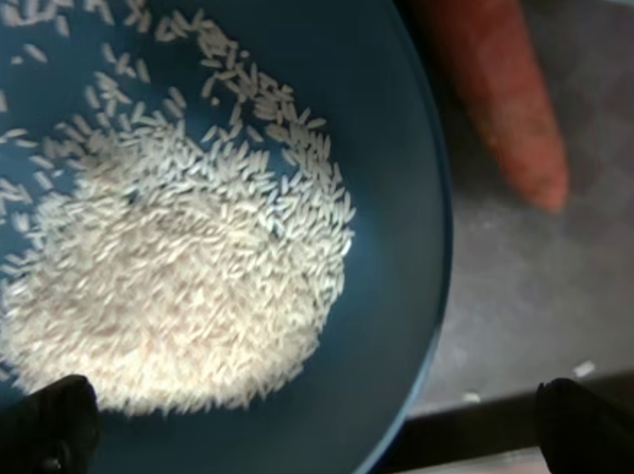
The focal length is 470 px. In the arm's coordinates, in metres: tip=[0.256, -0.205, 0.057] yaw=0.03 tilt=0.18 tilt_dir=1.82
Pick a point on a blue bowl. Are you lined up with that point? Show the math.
Blue bowl: pixel (294, 447)
Going straight down, the gripper lands at: (321, 293)
Error right in the image: about -0.007 m
Error up in the image: about -0.045 m
Image right, in the arm's axes = (cos(yaw), sin(yaw)) = (cos(0.03), sin(0.03)) = (1.000, 0.030)
Image up, in the arm's axes = (-sin(yaw), cos(yaw)) = (-0.030, 1.000)
Move = error right * image right + error up * image up = -0.007 * (1.000, 0.030) + (-0.045) * (-0.030, 1.000) = (-0.006, -0.045) m
New position = tip + move = (0.256, -0.205) + (-0.006, -0.045) = (0.250, -0.250) m
Distance to move = sqrt((-0.006)^2 + (-0.045)^2) = 0.045 m
Lined up (within 0.02 m)? 0.045 >= 0.02, so no
